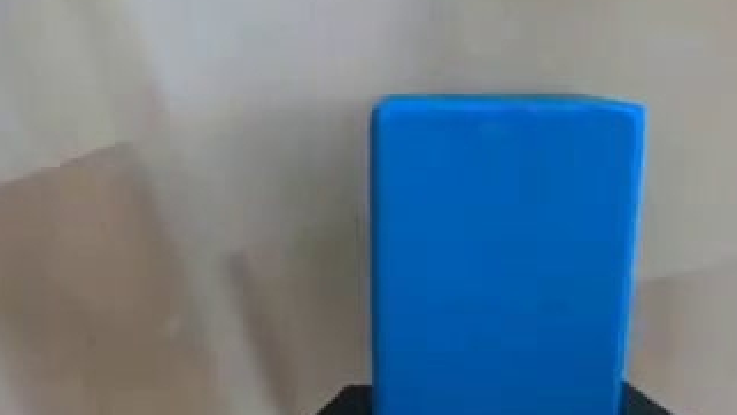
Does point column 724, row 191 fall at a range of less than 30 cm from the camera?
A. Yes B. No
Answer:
A
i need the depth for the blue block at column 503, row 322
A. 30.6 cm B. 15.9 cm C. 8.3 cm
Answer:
C
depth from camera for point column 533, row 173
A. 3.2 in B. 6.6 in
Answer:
A
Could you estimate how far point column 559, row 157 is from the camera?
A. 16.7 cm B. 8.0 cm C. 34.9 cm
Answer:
B
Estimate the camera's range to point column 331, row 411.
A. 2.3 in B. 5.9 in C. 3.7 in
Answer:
C
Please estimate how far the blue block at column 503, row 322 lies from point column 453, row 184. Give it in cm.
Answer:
1.7 cm
